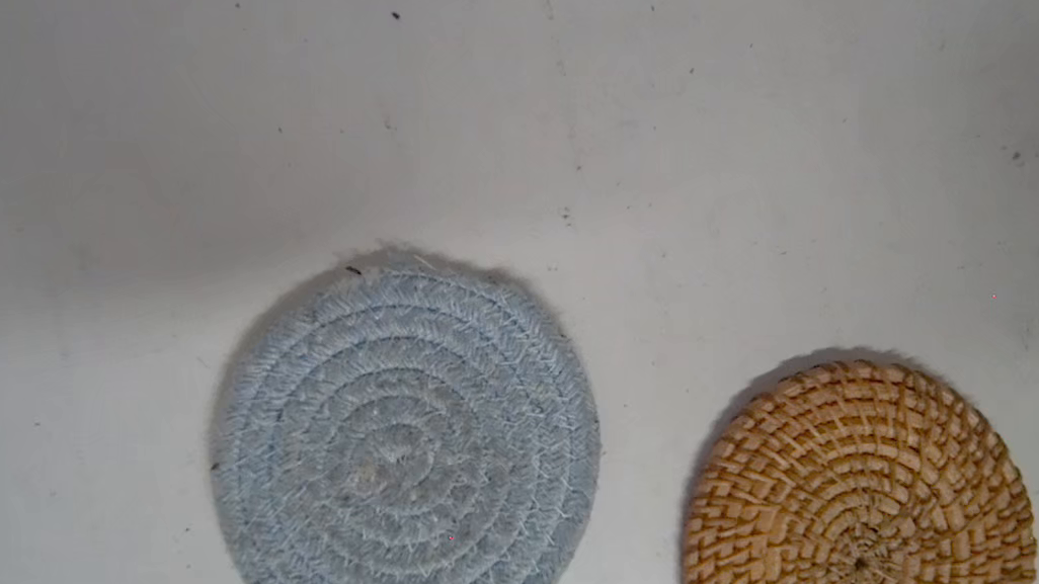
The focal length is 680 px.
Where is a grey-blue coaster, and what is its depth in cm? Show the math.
Position in the image: (404, 444)
Opposite edges: (219, 417), (589, 509)
Size in pixels = sqrt((589 - 219)^2 + (509 - 417)^2) = 381 px
True size ≈ 10.7 cm
Distance = focal length * true size / size in pixels = 680 * 10.7 / 381 = 19.1 cm
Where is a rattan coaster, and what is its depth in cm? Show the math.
Position in the image: (857, 528)
Opposite edges: (686, 534), (1033, 575)
Size in pixels = sqrt((1033 - 686)^2 + (575 - 534)^2) = 349 px
True size ≈ 10.8 cm
Distance = focal length * true size / size in pixels = 680 * 10.8 / 349 = 21.0 cm
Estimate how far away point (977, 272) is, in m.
0.207
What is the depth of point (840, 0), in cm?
20.3
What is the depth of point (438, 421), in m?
0.194
